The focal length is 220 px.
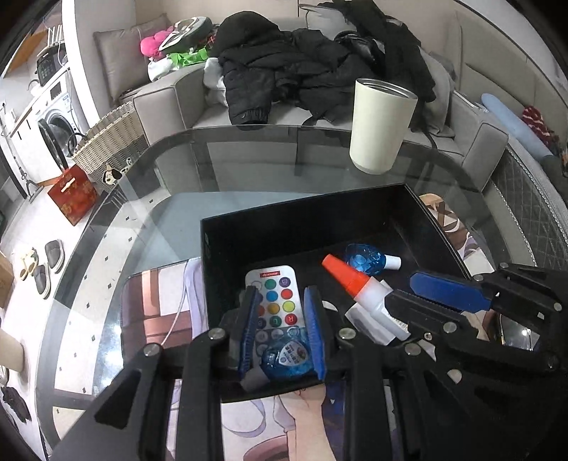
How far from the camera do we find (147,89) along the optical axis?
0.488m

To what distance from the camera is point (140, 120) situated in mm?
553

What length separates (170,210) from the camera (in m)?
0.266

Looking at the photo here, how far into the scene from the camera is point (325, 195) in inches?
6.14

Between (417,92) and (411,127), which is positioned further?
(411,127)

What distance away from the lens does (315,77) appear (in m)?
0.585

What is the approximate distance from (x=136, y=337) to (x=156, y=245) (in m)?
0.110

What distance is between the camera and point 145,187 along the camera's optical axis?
31.0 cm

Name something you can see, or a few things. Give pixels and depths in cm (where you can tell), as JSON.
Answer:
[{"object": "red box", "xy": [73, 199]}, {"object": "grey sofa", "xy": [170, 103], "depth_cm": 51.3}, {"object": "white remote", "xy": [275, 301], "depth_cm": 15.6}, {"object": "small blue bottle", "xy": [288, 358], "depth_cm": 11.3}, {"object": "white glue bottle", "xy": [369, 301], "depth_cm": 13.3}, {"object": "open black box", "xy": [302, 213], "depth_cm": 16.2}]

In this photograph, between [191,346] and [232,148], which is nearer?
[191,346]

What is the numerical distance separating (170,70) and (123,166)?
51.9 centimetres

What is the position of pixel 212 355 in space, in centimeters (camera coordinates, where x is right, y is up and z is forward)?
(-2.5, -4.3, 6.7)

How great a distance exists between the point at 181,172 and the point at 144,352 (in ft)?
1.085

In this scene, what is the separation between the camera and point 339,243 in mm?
203

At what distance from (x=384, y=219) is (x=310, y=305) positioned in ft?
0.435

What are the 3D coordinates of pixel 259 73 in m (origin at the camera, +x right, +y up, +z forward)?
(-0.079, 0.556, 0.591)

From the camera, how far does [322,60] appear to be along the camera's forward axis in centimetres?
57.4

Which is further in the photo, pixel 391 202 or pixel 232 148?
pixel 232 148
